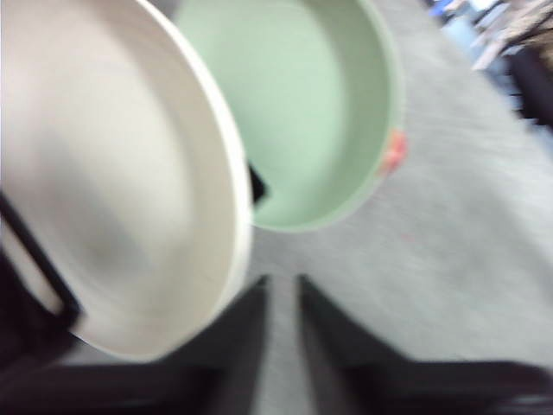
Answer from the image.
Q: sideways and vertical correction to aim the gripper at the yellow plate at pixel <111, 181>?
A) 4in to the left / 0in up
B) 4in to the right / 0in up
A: A)
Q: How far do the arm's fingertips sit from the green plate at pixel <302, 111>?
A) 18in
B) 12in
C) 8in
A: C)
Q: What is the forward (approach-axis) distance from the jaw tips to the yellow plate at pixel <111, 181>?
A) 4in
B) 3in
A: A)
